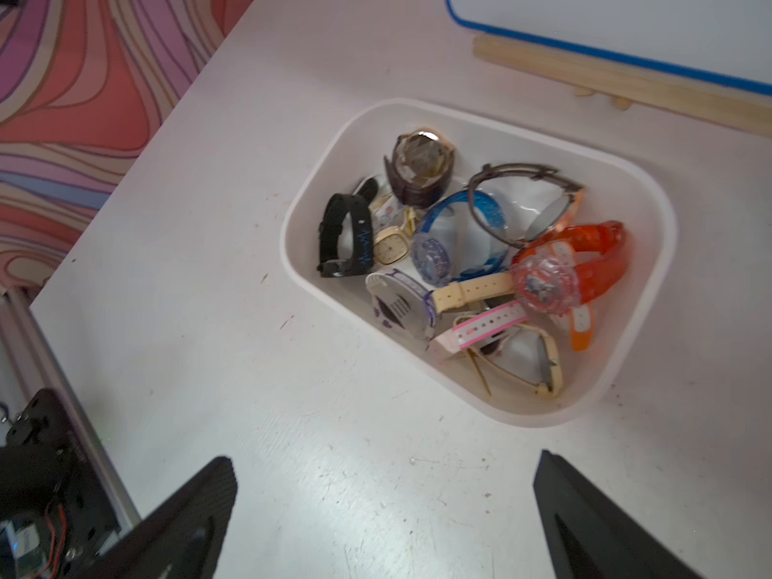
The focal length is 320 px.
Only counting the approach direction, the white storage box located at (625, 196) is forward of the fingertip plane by 5.7 inches.
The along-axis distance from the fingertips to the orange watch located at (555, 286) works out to 4.6 inches.
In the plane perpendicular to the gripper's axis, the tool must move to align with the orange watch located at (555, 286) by 3.9 inches to the right and 0.0 inches up.
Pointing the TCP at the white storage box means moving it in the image up.
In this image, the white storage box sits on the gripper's right.
